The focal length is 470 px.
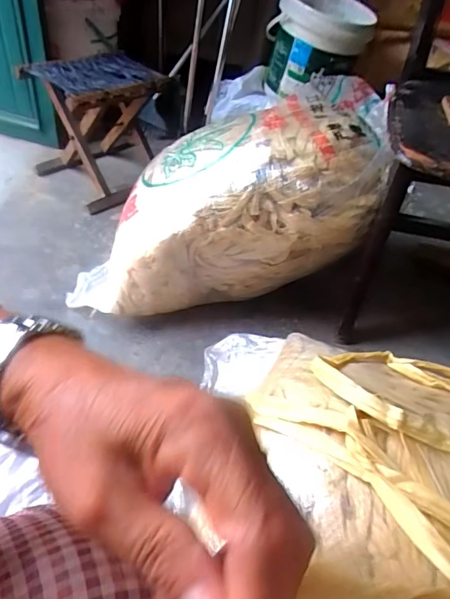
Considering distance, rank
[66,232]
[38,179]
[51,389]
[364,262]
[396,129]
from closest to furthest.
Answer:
[51,389]
[396,129]
[364,262]
[66,232]
[38,179]

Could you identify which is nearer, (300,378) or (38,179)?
(300,378)

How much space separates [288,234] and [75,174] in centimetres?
79.0

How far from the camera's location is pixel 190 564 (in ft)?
0.471

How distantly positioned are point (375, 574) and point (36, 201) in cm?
114.1

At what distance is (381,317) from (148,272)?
0.514m

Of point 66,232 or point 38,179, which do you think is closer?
point 66,232

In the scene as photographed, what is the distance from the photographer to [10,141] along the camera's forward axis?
4.647 feet

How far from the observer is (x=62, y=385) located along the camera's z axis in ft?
0.587

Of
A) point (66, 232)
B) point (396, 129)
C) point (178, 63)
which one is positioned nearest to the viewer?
point (396, 129)

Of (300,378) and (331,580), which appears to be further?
(300,378)

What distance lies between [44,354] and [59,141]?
1.369m

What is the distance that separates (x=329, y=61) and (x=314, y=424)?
4.030 feet

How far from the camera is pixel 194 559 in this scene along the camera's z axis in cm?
14.4

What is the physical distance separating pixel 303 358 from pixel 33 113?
43.19 inches

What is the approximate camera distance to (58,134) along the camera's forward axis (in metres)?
1.382

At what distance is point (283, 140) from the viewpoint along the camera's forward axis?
82.2 centimetres

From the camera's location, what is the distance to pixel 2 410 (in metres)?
0.195

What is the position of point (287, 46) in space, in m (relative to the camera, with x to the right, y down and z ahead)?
(0.185, -0.753, 1.402)

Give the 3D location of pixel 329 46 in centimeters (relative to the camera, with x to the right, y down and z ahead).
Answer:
(30.0, -72.4, 134.9)

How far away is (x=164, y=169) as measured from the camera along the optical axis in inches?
36.43

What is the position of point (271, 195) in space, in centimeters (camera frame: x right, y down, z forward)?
(7.8, -17.6, 79.9)

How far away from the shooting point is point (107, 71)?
3.984ft
